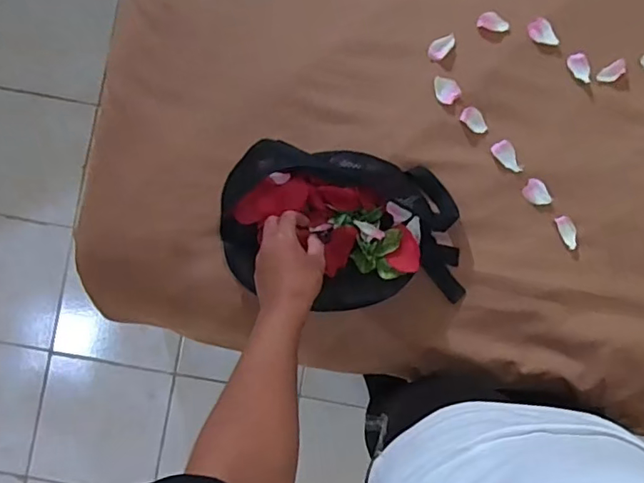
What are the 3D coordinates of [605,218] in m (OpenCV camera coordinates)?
(0.381, -0.031, 0.718)

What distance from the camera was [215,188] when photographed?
0.73m

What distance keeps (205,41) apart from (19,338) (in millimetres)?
927

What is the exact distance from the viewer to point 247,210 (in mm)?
695

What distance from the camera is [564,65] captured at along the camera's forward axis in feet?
2.35

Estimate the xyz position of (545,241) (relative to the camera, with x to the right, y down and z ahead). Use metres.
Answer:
(0.298, 0.000, 0.716)

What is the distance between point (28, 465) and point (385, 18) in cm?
124.9

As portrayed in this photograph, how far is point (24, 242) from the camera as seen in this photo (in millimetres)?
1256

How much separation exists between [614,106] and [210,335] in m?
0.69

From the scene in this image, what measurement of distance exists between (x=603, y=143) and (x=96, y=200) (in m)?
0.68

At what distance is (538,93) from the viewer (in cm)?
71.5

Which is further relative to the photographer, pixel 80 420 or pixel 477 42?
pixel 80 420

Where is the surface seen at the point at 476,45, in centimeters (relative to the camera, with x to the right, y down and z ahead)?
(20.7, -26.2, 71.5)

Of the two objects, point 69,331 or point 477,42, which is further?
point 69,331

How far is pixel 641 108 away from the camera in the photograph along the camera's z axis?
0.72 metres

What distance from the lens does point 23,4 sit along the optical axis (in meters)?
1.24

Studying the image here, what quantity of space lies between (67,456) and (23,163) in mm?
730

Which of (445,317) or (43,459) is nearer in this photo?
(445,317)

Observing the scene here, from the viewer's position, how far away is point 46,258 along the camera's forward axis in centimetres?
126.9

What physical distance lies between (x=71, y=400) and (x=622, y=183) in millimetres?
1220

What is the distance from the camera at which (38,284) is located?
1.27 m
